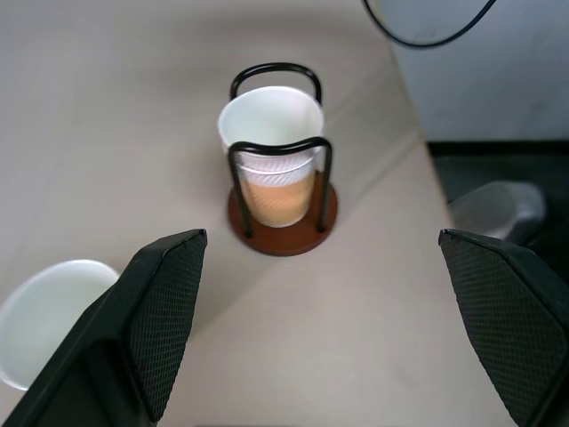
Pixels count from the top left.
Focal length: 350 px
| the spot at pixel x=151, y=292 distance from lens | 6.7 cm |
| the spot at pixel x=201, y=205 z-depth | 33.3 cm |
| deeper of the spot at pixel x=360, y=342 and the spot at pixel x=392, y=50 | The spot at pixel x=392, y=50 |
| the spot at pixel x=517, y=249 depth | 7.8 cm |
| the spot at pixel x=151, y=292 to the spot at pixel x=360, y=342 straight line | 23.0 cm |
| range to the spot at pixel x=156, y=361 | 6.9 cm |
| spatial distance the spot at pixel x=517, y=249 to the spot at pixel x=156, y=361 | 8.1 cm |
| the spot at pixel x=170, y=253 depth value | 7.8 cm |
